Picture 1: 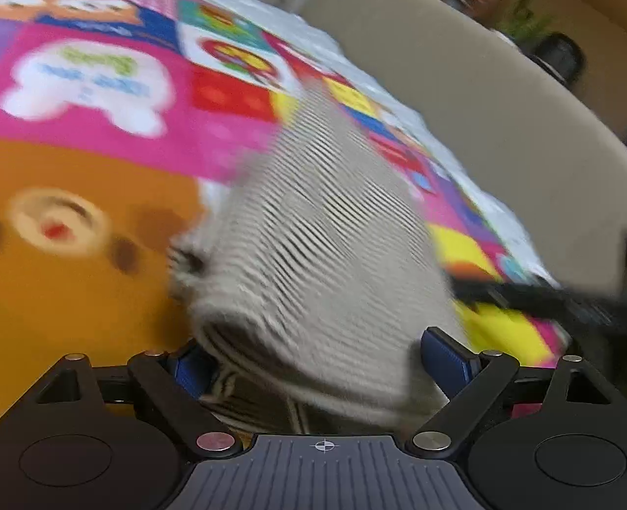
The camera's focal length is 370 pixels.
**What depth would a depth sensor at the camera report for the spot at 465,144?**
It's about 0.810 meters away.

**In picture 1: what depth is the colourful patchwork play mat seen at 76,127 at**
0.199 meters, roughly.

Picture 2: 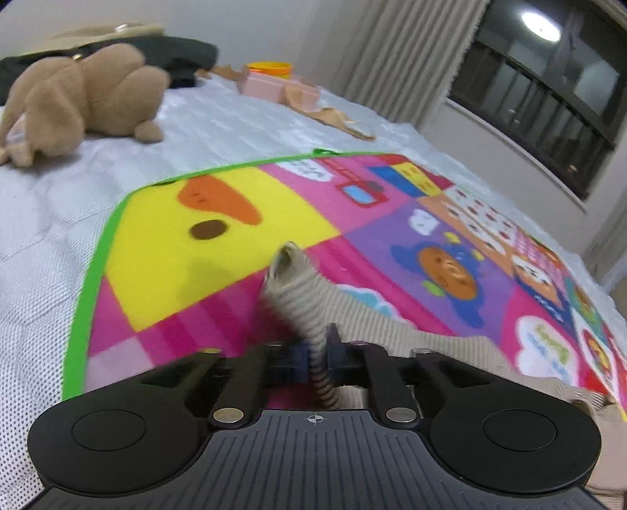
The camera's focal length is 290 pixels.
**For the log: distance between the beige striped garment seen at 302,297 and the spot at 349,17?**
They're about 1.969 meters apart.

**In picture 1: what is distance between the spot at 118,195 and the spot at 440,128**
Roughly 0.842 meters in a straight line.

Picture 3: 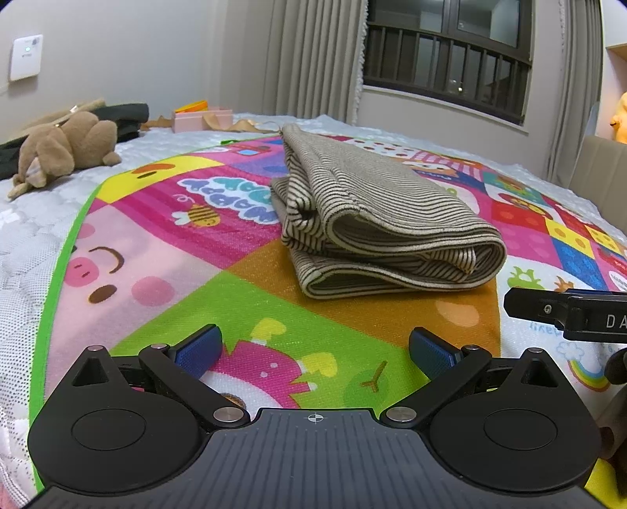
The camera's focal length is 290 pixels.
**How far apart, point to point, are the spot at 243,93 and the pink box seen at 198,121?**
Roughly 1.150 meters in a straight line.

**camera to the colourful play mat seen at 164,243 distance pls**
I'd estimate 0.222 meters.

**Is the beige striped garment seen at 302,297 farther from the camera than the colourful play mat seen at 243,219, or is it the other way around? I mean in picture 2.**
My answer is the colourful play mat.

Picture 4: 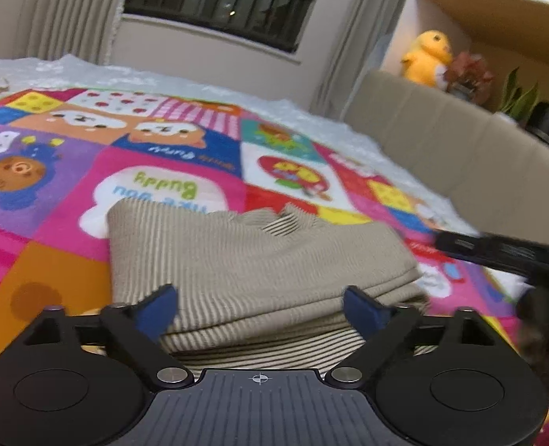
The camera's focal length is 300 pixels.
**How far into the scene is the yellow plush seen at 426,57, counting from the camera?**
It's about 1.079 meters away.

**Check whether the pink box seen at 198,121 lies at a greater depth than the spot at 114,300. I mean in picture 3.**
yes

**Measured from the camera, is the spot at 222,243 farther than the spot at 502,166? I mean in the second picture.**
no

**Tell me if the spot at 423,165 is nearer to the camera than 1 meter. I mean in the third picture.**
yes

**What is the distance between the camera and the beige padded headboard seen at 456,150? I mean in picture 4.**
About 0.791 meters.

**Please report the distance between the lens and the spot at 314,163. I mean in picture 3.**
Around 0.196 meters.

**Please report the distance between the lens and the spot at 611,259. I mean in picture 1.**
The camera is 0.587 meters from the spot at 611,259.

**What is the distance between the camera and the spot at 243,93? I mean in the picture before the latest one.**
Roughly 1.722 meters from the viewpoint.

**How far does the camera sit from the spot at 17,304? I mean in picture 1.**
About 0.114 meters from the camera.

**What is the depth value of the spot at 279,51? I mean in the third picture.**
1.811 meters or so.

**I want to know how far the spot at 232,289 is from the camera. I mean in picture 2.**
The camera is 0.174 meters from the spot at 232,289.

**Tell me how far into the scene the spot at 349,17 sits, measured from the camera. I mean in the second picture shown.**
It's about 1.360 meters away.

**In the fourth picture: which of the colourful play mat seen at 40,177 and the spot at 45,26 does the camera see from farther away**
the spot at 45,26

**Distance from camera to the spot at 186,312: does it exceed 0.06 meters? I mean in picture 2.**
yes

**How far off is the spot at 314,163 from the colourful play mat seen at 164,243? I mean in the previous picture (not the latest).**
It comes to 0.139 meters.

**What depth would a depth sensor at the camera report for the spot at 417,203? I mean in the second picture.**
0.416 meters, roughly.

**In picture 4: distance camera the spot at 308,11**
It's roughly 1.738 meters from the lens.

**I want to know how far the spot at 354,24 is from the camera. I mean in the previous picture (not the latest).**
Looks like 1.577 meters.

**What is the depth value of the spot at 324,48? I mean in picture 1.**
Roughly 0.925 meters from the viewpoint.

